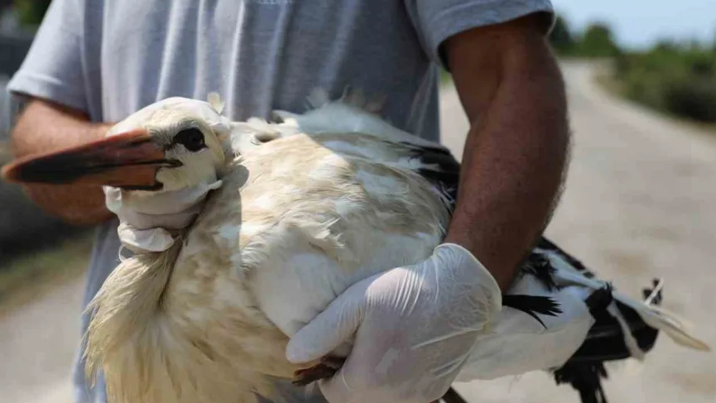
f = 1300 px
**Question:** Please work out how wide the white latex glove at <401, 333> is. No need to be exact. Don't use digits.
**Answer:** nine centimetres

**Question:** camera to the white latex glove at <401, 333> distance pls
No need to be exact. Don't use digits.
**Answer:** eighty-seven centimetres

